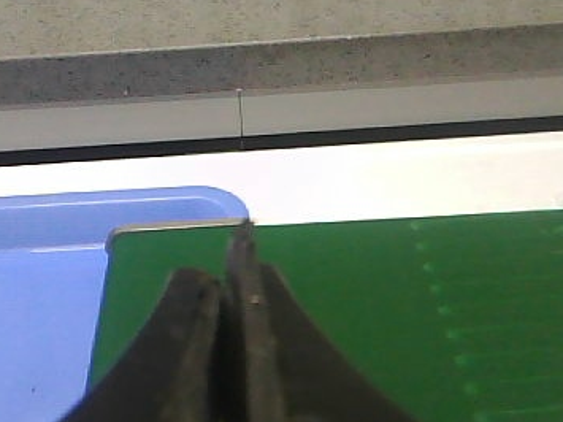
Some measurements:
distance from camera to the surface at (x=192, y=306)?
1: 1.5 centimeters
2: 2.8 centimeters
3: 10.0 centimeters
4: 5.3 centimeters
3

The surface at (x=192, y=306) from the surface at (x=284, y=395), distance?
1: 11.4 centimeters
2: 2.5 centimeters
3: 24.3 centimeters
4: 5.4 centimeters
2

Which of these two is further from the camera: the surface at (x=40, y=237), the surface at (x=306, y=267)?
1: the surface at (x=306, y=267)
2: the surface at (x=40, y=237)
2

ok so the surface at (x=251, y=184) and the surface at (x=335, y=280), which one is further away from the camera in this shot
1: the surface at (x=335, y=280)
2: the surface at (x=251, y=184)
2

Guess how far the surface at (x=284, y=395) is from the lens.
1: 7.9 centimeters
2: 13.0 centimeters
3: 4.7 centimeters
1

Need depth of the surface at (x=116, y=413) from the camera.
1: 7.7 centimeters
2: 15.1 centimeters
1

